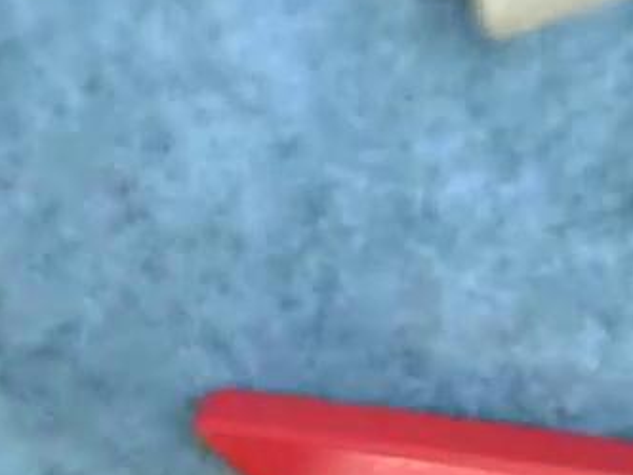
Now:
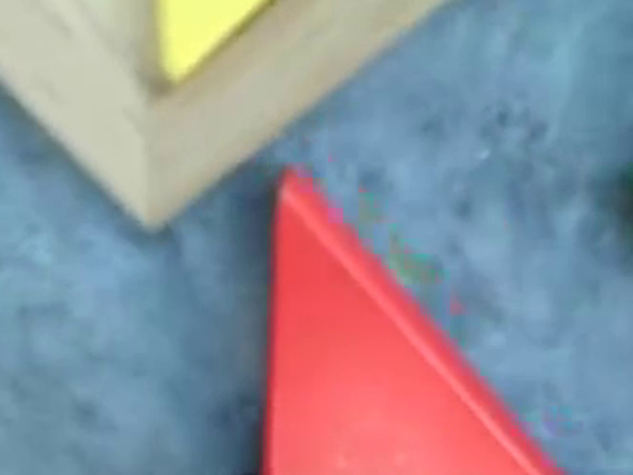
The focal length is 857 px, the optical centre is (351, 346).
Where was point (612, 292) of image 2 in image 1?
out of view
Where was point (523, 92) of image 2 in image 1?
out of view
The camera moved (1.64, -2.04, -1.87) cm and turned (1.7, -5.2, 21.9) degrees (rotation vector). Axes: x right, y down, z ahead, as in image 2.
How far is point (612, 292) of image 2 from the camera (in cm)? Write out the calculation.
Same point in image 1: out of view, so can't triangulate
Depth ~ 9.8 cm
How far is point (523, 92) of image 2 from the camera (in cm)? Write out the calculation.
Same point in image 1: out of view, so can't triangulate
Depth ~ 8.7 cm
